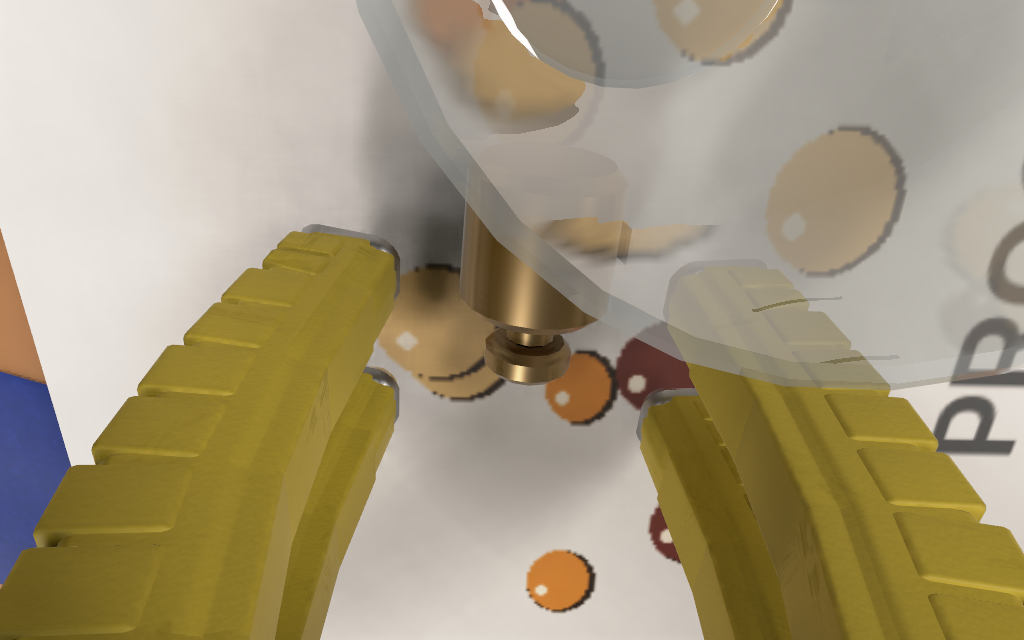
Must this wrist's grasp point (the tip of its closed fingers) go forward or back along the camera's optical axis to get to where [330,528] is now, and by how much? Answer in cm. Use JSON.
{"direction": "back", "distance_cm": 3.0}

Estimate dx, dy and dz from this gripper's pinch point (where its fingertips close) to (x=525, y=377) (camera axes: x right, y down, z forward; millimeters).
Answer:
(0, 4, 1)

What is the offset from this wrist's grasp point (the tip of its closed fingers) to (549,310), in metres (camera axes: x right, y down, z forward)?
(0.004, -0.009, -0.012)

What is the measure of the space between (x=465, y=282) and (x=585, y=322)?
0.024 m

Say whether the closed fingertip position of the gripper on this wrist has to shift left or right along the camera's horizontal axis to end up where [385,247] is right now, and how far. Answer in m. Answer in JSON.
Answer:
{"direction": "left", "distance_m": 0.026}

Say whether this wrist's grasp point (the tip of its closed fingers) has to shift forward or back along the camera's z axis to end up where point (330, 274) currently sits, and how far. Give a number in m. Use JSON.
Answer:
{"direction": "back", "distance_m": 0.024}

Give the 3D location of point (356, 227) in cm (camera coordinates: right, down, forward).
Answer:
(-3.3, -2.0, 15.9)

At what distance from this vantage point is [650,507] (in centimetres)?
19.3

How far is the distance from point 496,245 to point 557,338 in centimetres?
3.2

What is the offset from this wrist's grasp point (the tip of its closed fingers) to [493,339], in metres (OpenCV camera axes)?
(-0.007, -0.003, 0.006)

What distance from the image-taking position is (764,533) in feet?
0.322

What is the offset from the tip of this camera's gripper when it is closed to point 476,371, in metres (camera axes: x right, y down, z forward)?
(-0.011, 0.005, 0.028)

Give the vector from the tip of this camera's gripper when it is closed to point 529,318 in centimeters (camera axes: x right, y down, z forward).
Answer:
(0.0, -0.7, -1.1)

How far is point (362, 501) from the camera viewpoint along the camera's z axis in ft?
0.442

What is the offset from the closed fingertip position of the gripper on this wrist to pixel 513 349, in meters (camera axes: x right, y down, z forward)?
(-0.003, -0.001, 0.003)

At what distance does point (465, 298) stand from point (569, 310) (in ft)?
0.069

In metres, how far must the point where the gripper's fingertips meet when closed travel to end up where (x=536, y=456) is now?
0.048

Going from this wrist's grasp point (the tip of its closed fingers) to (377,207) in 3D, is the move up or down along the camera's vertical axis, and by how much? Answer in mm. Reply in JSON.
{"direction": "up", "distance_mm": 31}

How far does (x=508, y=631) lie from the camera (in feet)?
0.701

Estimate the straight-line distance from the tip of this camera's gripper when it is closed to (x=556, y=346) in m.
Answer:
0.009
